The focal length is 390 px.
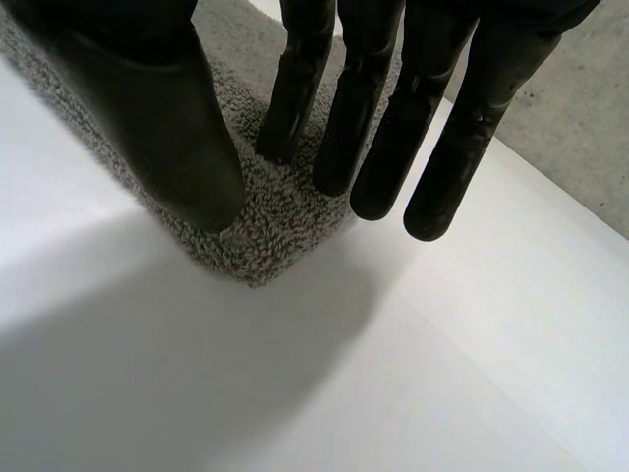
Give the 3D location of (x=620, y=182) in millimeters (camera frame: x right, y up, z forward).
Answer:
(451, 73, 558)

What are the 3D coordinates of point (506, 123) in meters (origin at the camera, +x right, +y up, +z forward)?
(0.312, 0.175, 0.614)

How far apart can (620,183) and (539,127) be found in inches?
5.46

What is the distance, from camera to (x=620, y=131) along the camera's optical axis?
54.1 cm

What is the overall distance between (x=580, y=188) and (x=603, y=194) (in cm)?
3.1

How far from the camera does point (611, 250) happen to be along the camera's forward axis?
48.0cm

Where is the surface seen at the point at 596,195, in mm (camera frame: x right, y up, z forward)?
(430, 57, 578)

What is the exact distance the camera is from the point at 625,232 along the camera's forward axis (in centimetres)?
57.1

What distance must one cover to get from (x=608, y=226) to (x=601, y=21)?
0.286m

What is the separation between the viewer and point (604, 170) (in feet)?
1.850

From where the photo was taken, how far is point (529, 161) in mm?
613

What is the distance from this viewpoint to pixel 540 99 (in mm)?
583

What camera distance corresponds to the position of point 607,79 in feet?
1.750

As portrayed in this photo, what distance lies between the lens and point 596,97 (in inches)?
21.48

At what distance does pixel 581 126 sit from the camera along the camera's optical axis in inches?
22.22
